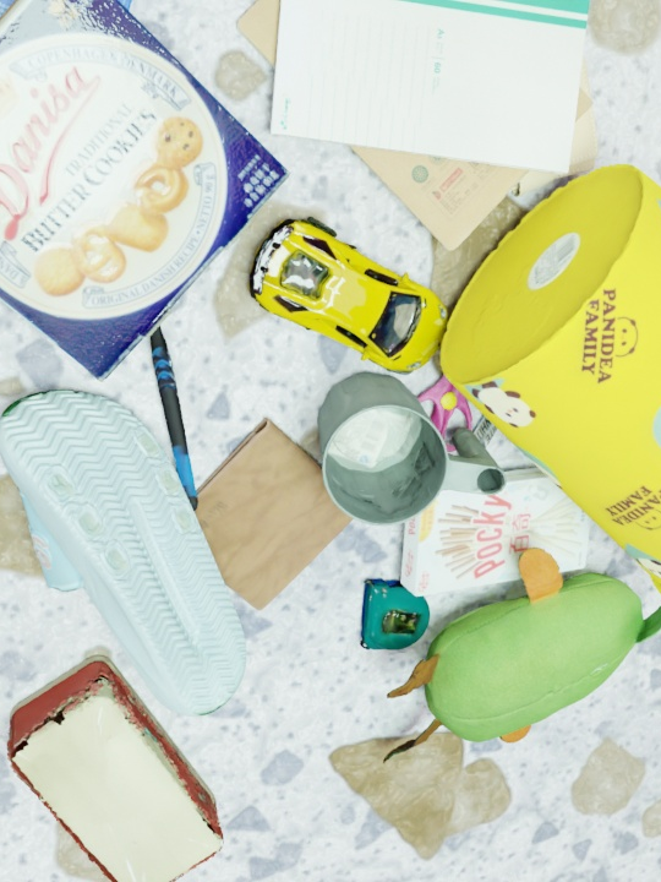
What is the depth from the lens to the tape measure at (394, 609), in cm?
87.3
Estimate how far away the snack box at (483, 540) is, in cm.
86.9
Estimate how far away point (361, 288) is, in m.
0.77
